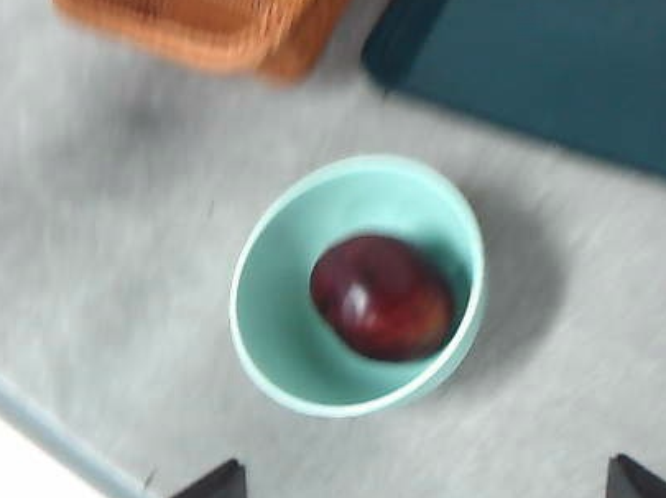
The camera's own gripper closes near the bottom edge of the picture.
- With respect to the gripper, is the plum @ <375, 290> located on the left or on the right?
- left
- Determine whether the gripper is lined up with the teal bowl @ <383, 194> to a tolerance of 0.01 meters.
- no
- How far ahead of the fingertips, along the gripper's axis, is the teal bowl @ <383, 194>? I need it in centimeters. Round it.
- 24 centimeters
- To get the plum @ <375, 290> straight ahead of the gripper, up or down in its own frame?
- down
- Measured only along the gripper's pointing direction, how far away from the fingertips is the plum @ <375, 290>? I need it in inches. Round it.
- 8 inches
